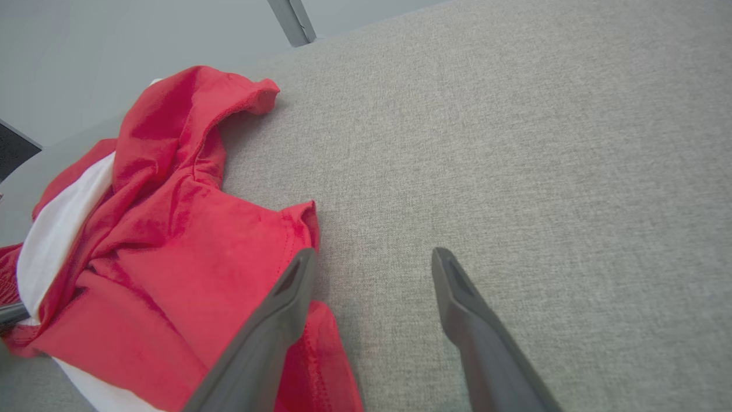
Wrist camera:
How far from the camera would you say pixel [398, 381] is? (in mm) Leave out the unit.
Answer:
111
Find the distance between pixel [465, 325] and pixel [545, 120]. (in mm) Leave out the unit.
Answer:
143
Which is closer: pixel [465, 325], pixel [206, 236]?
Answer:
pixel [465, 325]
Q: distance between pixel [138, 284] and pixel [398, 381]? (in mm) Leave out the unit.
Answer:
165
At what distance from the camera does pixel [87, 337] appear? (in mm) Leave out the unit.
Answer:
161
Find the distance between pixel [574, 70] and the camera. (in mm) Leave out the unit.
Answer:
183
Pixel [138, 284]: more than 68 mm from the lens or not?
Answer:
yes
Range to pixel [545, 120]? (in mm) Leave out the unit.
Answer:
165
